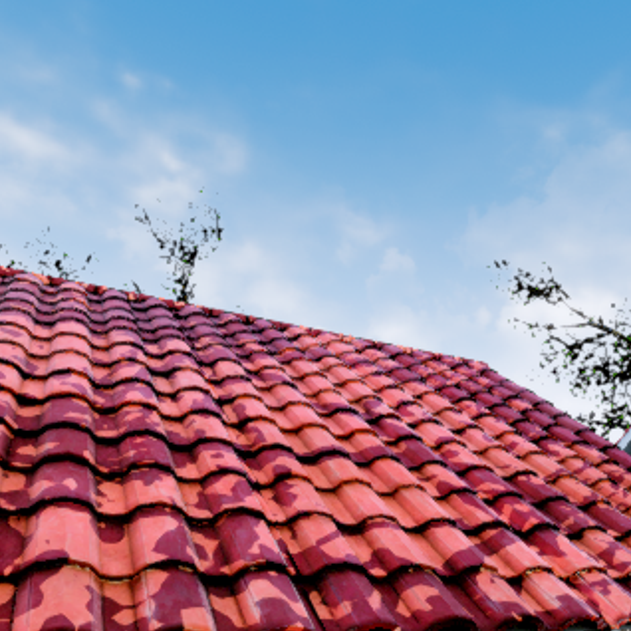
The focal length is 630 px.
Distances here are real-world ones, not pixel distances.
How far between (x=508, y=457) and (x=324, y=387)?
2029 millimetres

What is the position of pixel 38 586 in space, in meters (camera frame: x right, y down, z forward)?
(-1.23, 1.24, 2.85)

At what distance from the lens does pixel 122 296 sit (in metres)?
8.17

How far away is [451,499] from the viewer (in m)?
4.96

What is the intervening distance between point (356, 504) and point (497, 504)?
1488mm

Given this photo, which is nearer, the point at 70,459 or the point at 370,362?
the point at 70,459

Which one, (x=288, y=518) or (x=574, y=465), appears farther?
(x=574, y=465)

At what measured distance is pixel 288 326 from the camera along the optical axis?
944 cm

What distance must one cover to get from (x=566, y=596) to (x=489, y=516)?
3.01 feet

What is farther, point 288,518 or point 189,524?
point 288,518

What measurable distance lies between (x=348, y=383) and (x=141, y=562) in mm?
4224

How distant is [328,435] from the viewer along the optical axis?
5.47 m

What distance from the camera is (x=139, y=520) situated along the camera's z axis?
140 inches

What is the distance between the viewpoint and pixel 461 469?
5660 millimetres

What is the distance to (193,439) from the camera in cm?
477

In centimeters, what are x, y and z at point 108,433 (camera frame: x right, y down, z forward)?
(-146, 88, 460)

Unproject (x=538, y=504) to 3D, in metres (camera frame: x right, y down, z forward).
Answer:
(2.01, 1.73, 5.38)

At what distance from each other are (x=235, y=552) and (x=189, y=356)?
3.35 metres

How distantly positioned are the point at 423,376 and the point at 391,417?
2387mm

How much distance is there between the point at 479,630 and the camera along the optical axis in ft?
11.1

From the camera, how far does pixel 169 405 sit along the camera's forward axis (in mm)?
5395

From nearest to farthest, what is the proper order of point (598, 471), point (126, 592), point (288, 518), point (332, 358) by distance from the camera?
point (126, 592) → point (288, 518) → point (598, 471) → point (332, 358)

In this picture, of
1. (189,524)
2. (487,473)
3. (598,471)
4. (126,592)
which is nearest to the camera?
(126,592)
